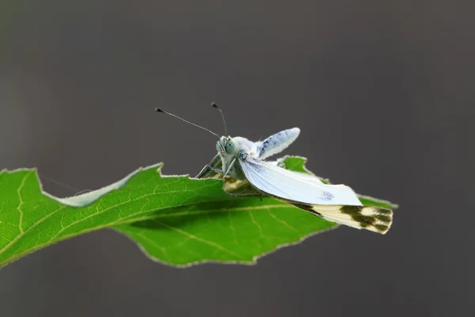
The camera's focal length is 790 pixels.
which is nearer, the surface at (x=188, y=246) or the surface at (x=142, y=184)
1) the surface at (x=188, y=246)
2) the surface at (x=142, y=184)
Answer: 2)
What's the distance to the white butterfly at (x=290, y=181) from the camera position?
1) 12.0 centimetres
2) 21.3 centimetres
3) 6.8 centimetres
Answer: 1)
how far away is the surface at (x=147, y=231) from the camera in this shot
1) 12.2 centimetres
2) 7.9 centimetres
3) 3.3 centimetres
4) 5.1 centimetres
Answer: 1)
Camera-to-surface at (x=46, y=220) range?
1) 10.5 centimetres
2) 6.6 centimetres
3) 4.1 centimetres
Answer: 1)
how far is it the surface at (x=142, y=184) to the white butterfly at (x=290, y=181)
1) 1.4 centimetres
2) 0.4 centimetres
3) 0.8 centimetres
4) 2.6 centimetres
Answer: 4)
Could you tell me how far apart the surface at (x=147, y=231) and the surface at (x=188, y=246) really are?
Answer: 0.7 centimetres
